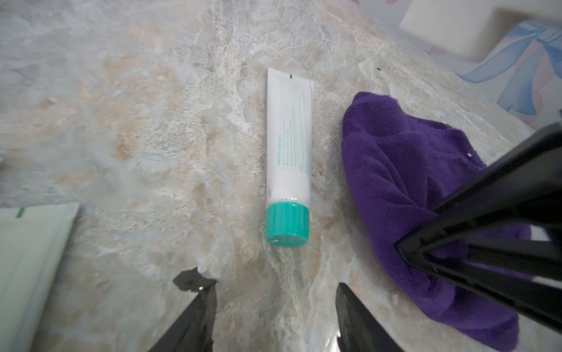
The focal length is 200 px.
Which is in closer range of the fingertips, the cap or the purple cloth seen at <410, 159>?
cap
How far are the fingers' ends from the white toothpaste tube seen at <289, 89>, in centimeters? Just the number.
14.7
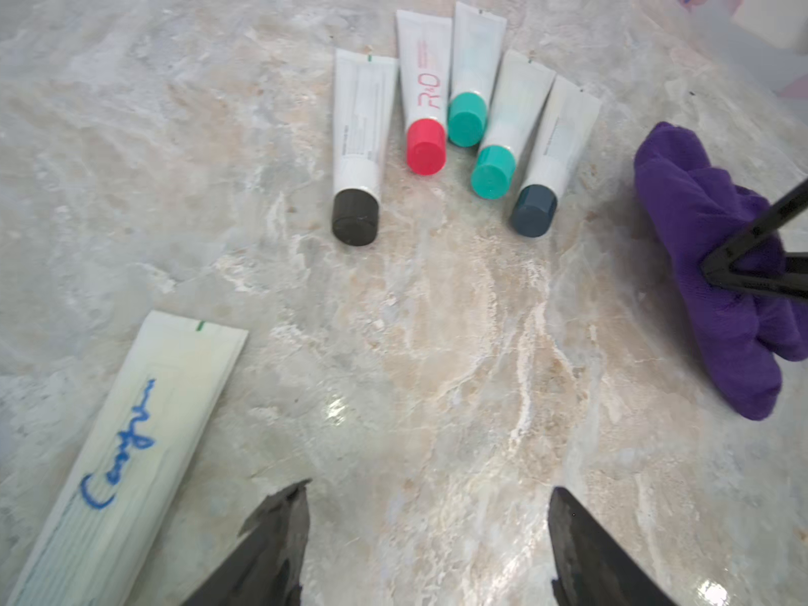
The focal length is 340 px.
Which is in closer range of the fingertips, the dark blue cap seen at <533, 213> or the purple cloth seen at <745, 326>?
dark blue cap
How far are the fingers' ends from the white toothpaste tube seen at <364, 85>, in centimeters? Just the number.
25.6
